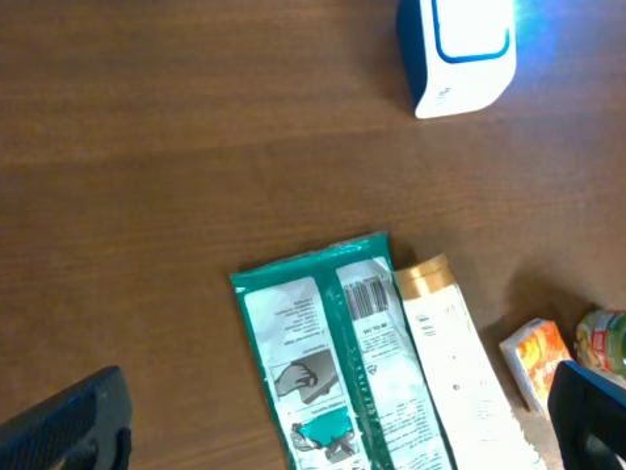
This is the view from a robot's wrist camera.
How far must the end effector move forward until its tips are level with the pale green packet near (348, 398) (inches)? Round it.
approximately 7 inches
